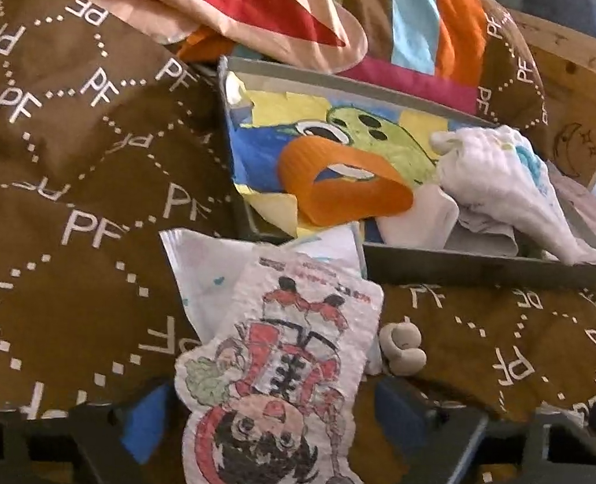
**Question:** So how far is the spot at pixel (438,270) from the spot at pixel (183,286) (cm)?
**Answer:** 16.5

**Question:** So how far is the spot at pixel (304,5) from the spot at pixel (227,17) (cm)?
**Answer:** 8.2

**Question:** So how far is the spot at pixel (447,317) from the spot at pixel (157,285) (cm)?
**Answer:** 16.4

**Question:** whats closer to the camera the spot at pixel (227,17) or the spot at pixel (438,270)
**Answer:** spot at pixel (438,270)

